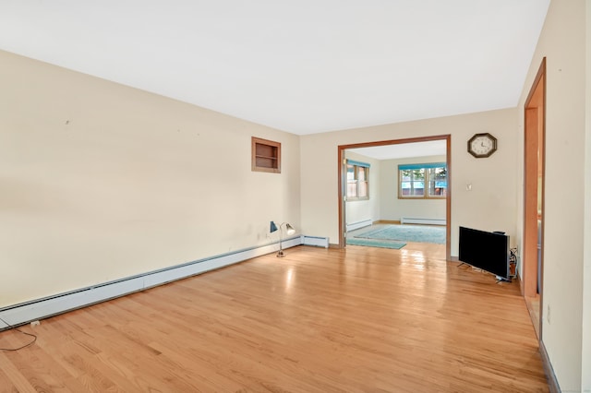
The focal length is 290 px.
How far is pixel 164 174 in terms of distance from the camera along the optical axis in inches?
157

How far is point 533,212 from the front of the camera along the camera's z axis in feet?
10.7

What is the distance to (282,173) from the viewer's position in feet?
20.3

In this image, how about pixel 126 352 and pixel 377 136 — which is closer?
pixel 126 352

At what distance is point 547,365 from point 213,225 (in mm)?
4133

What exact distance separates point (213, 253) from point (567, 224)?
4275 millimetres

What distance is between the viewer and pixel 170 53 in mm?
2744

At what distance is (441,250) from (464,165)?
1.96 meters

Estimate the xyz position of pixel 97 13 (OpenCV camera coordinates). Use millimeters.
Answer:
(-1480, -1369, 2150)

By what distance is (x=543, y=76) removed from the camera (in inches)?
88.6

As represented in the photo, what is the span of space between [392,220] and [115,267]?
952 centimetres

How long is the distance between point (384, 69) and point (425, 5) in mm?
1091

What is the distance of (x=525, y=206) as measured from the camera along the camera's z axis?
3.29m

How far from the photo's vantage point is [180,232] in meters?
4.18

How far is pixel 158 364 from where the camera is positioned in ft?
6.87

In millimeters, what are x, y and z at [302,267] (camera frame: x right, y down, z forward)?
(116, 1180, 4809)

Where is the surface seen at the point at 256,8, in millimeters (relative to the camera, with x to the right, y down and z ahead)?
(-285, -1363, 2088)

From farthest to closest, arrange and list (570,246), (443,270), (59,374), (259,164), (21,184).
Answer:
1. (259,164)
2. (443,270)
3. (21,184)
4. (59,374)
5. (570,246)

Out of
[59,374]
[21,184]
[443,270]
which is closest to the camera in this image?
[59,374]

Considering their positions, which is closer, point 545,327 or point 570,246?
point 570,246

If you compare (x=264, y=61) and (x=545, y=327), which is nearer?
(x=545, y=327)

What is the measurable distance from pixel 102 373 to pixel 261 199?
389 centimetres

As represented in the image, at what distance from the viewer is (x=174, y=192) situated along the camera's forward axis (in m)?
4.11
